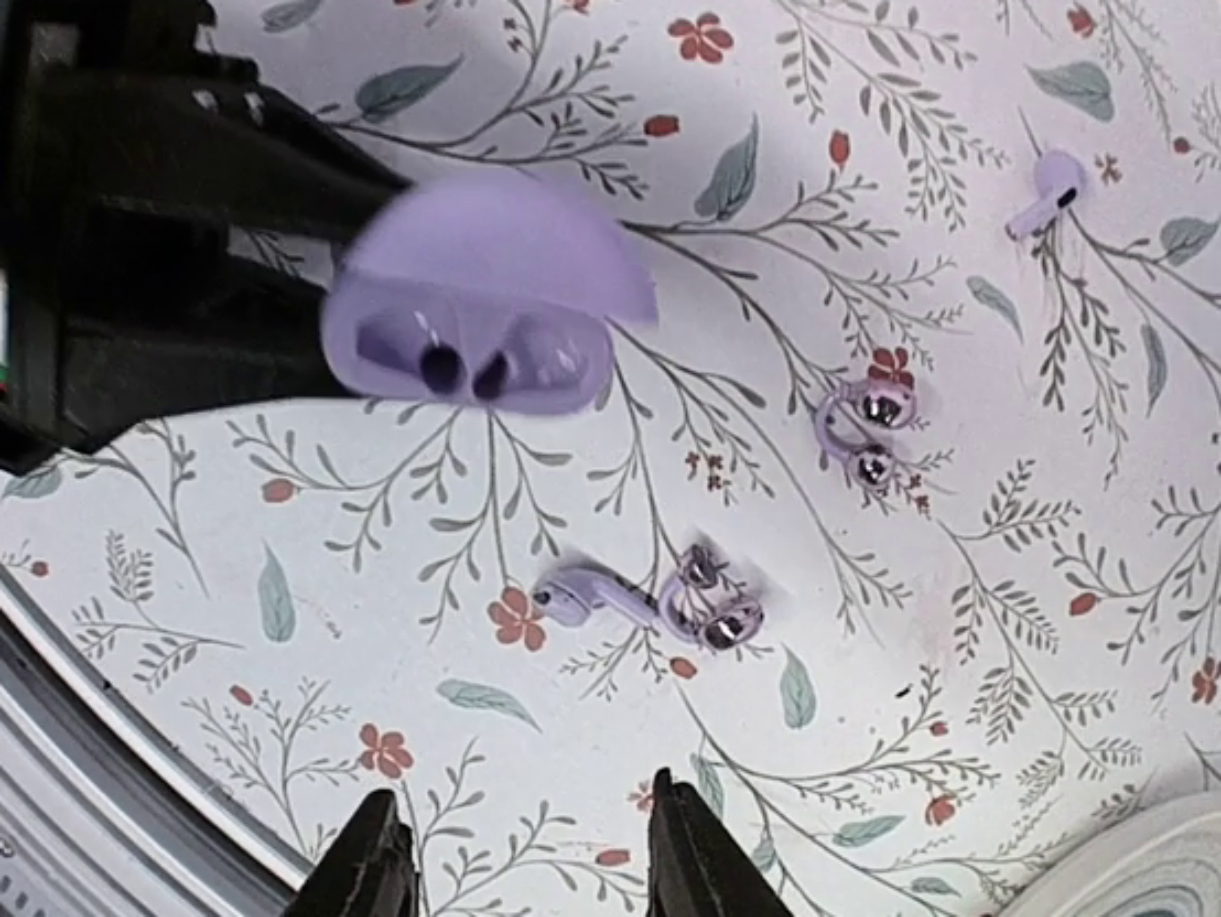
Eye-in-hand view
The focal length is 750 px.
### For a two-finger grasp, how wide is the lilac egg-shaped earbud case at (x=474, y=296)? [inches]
About 1.8 in.

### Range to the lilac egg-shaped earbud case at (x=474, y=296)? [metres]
Close to 0.112 m.

